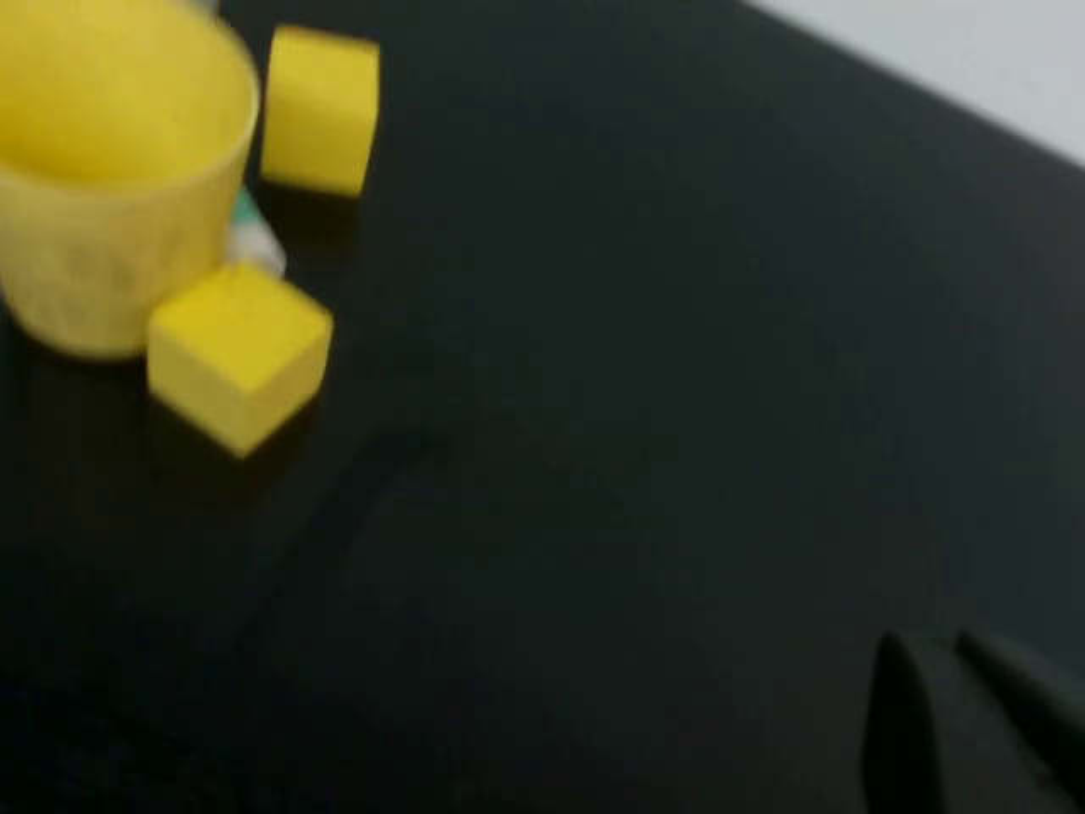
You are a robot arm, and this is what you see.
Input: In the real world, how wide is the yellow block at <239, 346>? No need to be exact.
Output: 50 millimetres
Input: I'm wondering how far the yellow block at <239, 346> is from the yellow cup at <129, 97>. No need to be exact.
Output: 81 millimetres
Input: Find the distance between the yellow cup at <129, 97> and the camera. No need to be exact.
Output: 296 millimetres
